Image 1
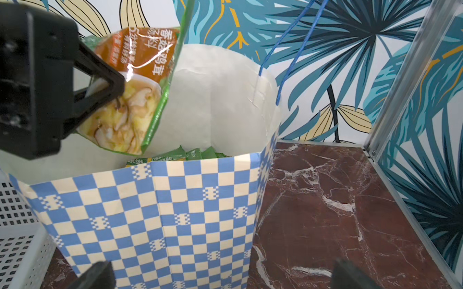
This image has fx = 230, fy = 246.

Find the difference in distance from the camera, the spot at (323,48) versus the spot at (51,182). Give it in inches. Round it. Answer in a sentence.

It's 16 inches deeper.

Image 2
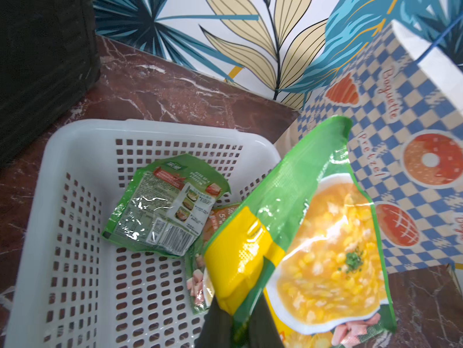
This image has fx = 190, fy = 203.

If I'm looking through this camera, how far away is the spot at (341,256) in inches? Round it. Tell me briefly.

Estimated at 4 inches.

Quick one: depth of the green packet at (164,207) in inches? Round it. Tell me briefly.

About 10 inches.

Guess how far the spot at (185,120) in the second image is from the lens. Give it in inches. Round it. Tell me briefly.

15 inches from the camera.

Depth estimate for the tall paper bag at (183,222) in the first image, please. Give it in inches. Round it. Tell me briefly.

Around 7 inches.

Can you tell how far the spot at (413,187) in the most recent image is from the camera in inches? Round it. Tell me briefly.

8 inches from the camera.

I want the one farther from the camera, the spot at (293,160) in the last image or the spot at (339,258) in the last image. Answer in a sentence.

It's the spot at (339,258) in the last image.

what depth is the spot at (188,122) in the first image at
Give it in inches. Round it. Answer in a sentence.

The spot at (188,122) in the first image sits about 17 inches away.

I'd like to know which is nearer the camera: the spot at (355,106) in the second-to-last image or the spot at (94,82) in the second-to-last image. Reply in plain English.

The spot at (94,82) in the second-to-last image, by the look of it.

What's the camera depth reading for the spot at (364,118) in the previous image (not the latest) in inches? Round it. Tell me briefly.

Close to 26 inches.

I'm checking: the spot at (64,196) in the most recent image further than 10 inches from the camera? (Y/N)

N.

